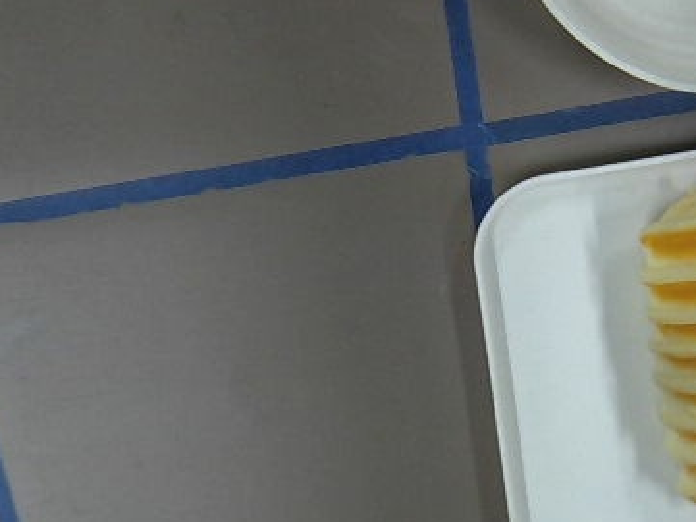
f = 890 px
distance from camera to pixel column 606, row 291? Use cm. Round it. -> Depth: 40 centimeters.
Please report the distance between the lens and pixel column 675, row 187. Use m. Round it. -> I'd estimate 0.39 meters.
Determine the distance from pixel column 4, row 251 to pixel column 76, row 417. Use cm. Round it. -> Looks like 8 centimeters.
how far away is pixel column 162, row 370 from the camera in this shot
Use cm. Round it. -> It's 41 centimeters away.
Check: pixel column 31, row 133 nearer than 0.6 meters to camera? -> Yes
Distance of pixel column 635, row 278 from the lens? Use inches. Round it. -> Close to 16 inches.
